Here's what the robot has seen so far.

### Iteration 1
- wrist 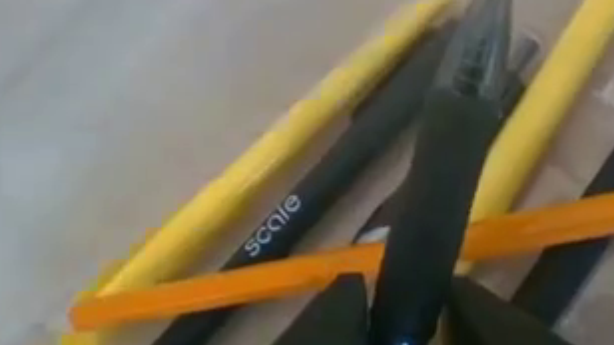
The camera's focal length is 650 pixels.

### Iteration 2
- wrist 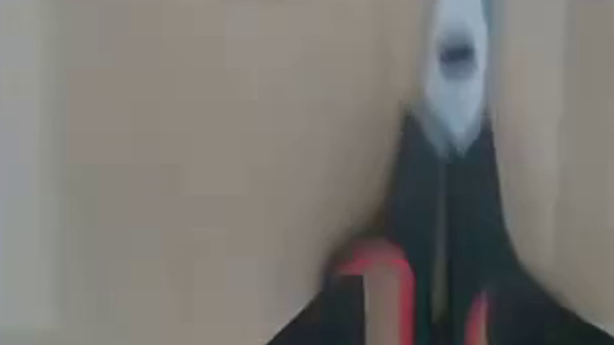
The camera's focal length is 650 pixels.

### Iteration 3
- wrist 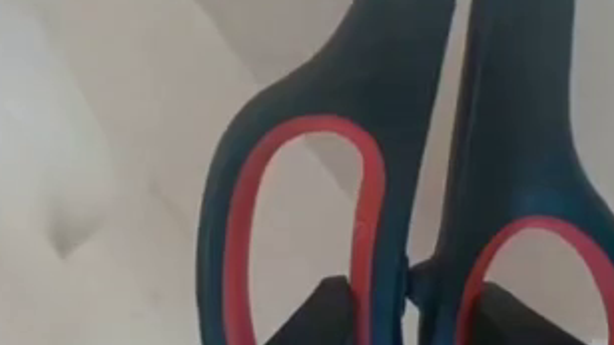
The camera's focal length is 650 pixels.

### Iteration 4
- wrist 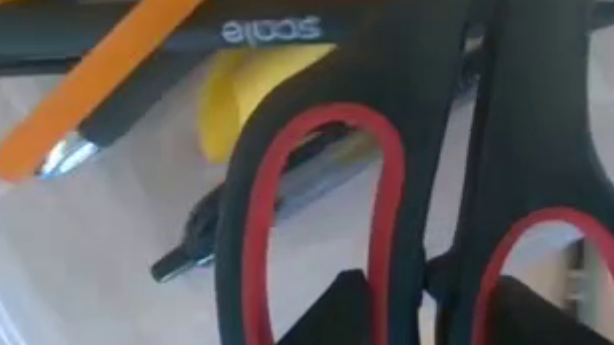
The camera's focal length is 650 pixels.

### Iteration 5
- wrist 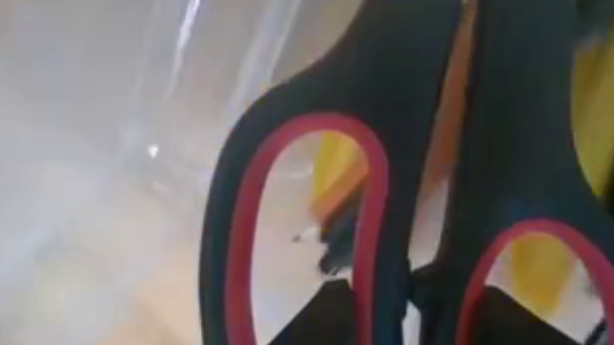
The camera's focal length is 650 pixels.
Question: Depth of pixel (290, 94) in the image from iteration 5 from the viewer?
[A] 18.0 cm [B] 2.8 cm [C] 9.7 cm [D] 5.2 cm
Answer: C

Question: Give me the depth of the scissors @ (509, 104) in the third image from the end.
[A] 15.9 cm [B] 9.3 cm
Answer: B

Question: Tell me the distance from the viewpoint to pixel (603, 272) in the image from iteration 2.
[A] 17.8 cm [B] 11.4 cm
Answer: A

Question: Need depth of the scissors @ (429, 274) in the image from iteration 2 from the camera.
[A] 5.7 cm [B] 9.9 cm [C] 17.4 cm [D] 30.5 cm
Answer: C

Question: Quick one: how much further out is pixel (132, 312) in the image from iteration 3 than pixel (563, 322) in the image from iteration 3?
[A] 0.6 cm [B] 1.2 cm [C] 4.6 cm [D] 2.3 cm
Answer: C

